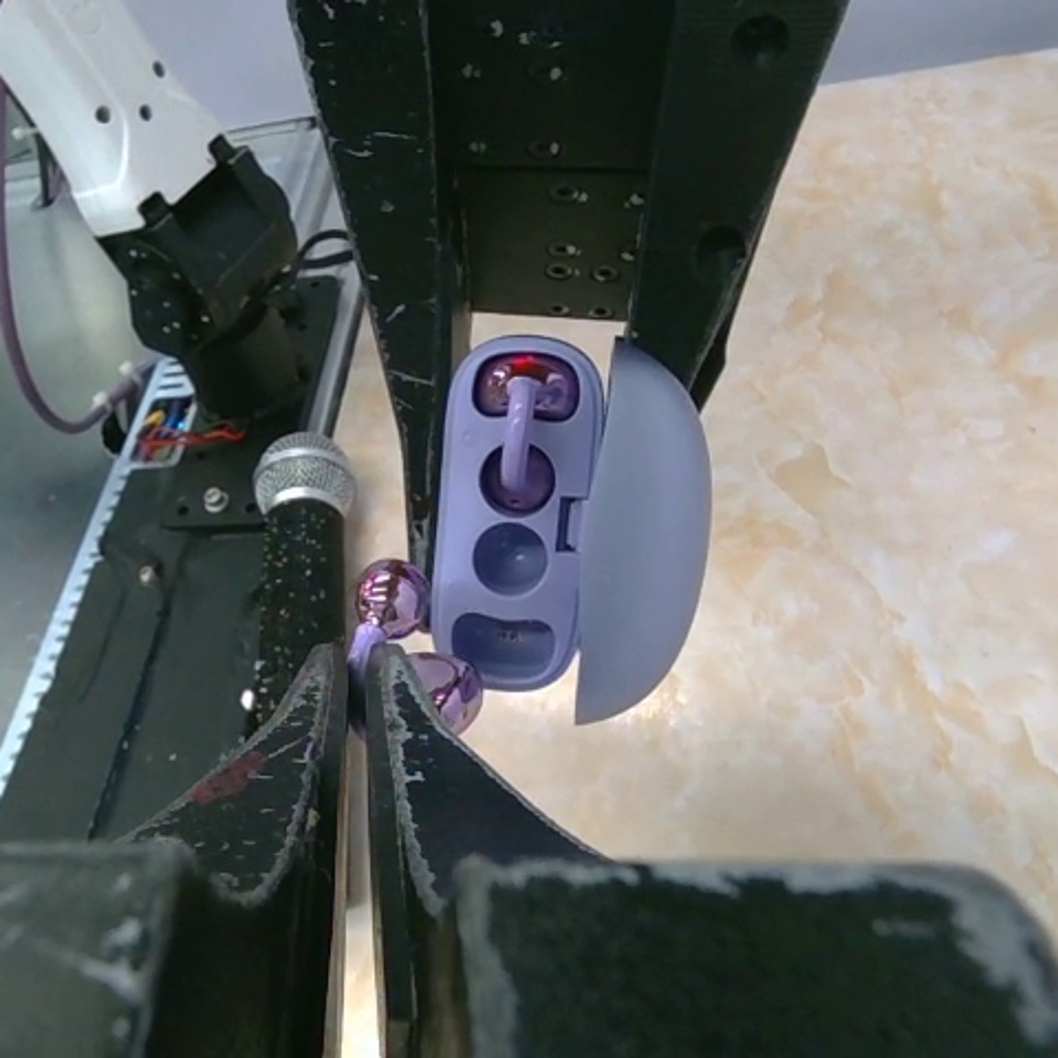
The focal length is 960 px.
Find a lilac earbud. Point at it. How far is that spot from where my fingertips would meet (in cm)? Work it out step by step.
Where the fingertips would meet: pixel (363, 667), depth ≈ 14.9 cm
Lilac earbud: pixel (461, 682), depth ≈ 15.6 cm
Ahead = object depth - fingertip depth = 15.6 - 14.9 = 0.7 cm
Right of the fingertips ≈ 1.6 cm
Down from the fingertips ≈ 0.3 cm
Distance = sqrt(ahead^2 + right^2 + down^2) = sqrt(0.7^2 + 1.6^2 + 0.3^2) = 1.8 cm
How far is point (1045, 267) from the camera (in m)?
0.474
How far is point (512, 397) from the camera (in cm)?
15.9
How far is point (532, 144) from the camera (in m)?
0.172
